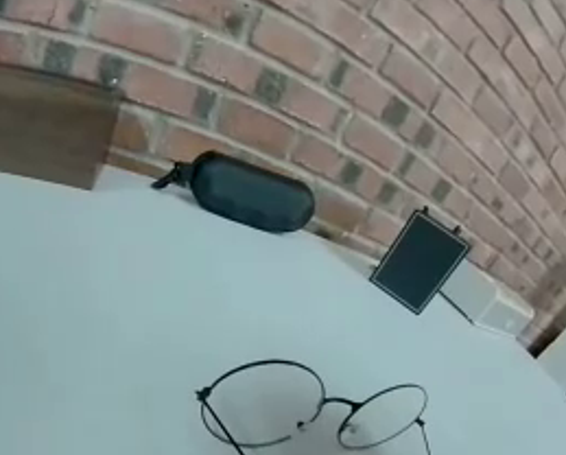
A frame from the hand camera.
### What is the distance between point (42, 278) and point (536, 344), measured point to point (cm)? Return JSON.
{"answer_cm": 162.8}

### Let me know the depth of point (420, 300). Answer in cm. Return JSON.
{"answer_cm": 43.2}

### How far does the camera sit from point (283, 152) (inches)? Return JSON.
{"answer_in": 19.8}

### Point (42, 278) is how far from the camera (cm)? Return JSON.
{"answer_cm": 17.3}

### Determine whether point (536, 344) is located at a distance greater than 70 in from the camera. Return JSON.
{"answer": false}

